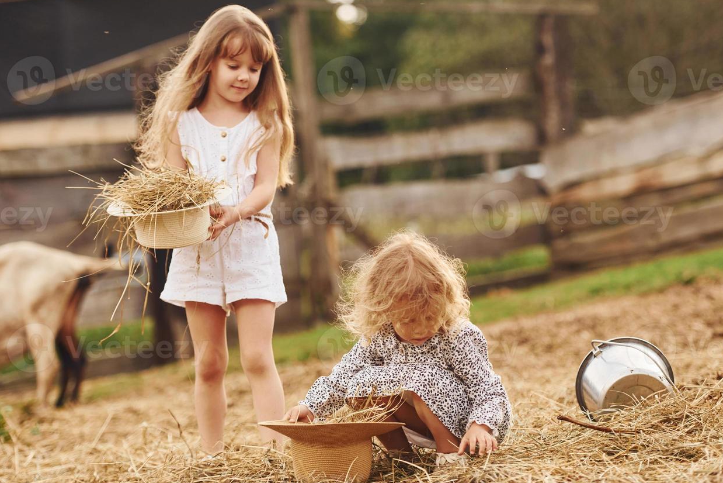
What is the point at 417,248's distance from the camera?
2719 mm

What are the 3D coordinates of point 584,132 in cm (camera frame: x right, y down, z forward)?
(252, -123, 849)

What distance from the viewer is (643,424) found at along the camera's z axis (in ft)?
9.09

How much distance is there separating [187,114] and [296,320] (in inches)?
177

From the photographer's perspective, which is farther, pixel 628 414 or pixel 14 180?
pixel 14 180

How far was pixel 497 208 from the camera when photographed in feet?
27.5

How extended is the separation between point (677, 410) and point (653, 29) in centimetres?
1462

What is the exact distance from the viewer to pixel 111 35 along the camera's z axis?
34.0 feet

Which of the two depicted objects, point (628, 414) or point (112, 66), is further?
point (112, 66)

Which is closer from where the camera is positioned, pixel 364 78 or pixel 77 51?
pixel 77 51

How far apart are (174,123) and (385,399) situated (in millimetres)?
1504

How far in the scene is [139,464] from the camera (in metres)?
3.27

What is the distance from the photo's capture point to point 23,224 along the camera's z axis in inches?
281

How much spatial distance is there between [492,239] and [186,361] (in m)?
3.48

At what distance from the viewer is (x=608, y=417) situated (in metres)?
2.92

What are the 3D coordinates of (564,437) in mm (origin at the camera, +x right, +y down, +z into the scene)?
(746, 720, 2784)

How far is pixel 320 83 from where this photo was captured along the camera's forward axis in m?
23.7

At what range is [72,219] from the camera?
733 centimetres

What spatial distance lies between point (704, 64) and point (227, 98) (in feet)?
47.9

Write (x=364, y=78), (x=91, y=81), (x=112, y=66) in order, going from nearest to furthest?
(x=112, y=66)
(x=91, y=81)
(x=364, y=78)

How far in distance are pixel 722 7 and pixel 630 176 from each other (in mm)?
9736

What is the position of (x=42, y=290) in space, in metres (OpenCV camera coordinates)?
(-2.37, 0.37, 5.73)

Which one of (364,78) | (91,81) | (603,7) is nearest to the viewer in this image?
(91,81)
